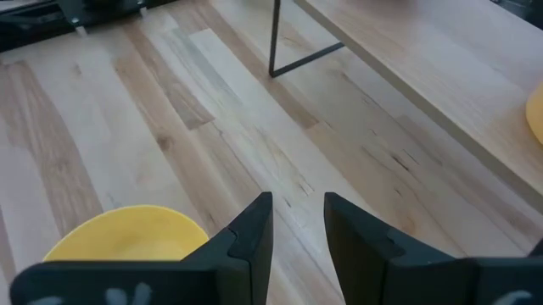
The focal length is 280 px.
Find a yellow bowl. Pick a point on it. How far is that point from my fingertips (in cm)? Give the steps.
Where the fingertips would meet: at (298, 201), depth ≈ 10.9 cm
Yellow bowl: at (138, 232), depth ≈ 22.0 cm
Forward = object depth - fingertip depth = 22.0 - 10.9 = 11.1 cm
Right of the fingertips ≈ -11.7 cm
Down from the fingertips ≈ 4.4 cm
Straight-line distance = √(forward² + right² + down²) = √(11.1² + (-11.7)² + 4.4²) = 16.7 cm
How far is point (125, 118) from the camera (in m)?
0.38
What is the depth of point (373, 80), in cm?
44.8
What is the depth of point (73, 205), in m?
0.31
